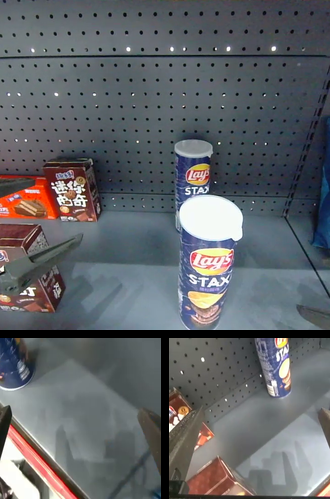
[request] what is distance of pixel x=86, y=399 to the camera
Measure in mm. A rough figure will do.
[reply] 255
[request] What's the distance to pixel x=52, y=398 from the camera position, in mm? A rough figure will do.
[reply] 250
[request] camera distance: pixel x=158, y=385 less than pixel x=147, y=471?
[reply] No
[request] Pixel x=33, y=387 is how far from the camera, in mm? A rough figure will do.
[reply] 254
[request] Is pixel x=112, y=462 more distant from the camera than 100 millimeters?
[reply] Yes
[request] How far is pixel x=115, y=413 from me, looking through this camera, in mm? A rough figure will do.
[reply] 249
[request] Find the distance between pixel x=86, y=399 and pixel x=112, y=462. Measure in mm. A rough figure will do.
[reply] 99
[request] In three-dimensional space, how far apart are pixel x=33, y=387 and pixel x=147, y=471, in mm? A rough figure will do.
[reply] 200
